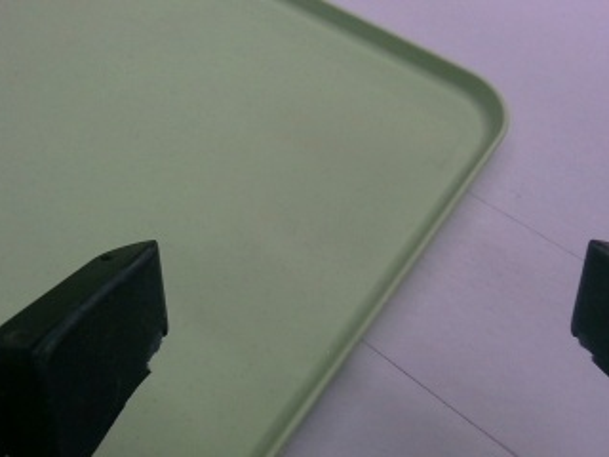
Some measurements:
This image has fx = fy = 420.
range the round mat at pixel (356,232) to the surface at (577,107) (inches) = Not in frame.
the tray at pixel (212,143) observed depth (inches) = 8.7
